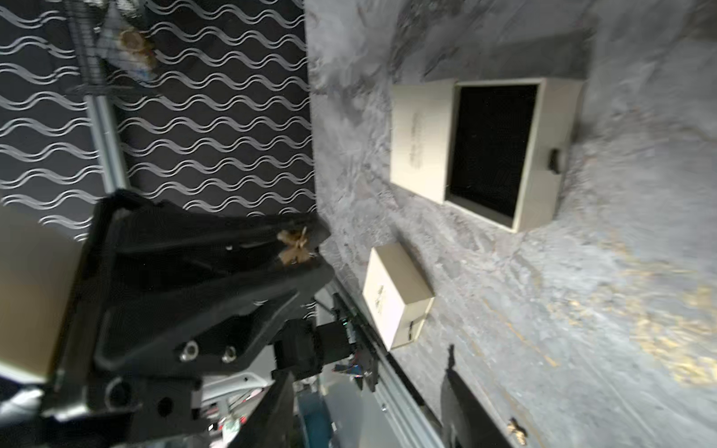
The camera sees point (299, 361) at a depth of 48.5 centimetres.
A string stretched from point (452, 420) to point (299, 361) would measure 45.0 centimetres.
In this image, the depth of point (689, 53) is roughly 11.2 centimetres.
